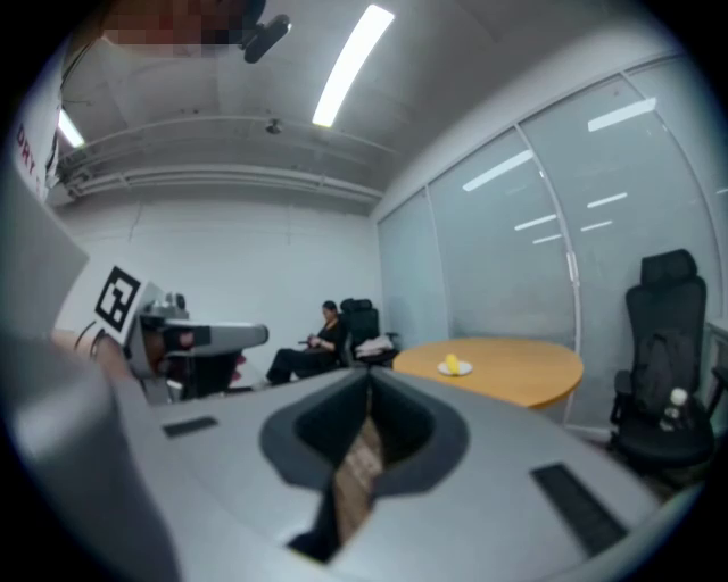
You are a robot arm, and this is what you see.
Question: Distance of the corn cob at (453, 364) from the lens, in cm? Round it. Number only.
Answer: 71

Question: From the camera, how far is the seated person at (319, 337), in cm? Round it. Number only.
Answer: 204

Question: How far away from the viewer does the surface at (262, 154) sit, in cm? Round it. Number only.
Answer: 206

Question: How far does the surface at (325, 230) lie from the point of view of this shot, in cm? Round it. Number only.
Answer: 262

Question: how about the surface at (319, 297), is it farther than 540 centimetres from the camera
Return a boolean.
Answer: False

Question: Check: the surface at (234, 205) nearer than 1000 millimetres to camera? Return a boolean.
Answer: False

